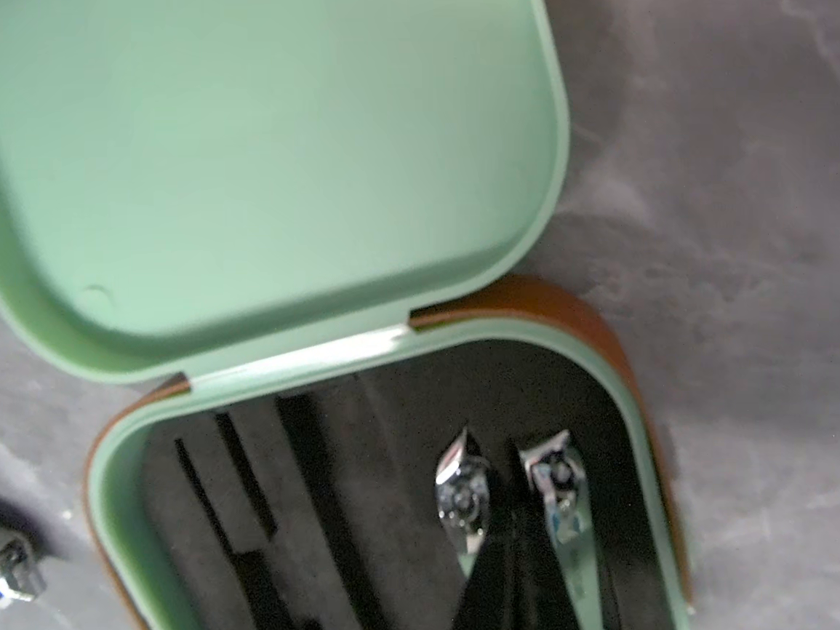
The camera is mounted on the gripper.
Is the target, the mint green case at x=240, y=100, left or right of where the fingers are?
Left
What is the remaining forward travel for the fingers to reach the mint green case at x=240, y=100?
~1.1 inches
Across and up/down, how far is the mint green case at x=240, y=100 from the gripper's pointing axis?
1.8 inches to the left / 2.9 inches up
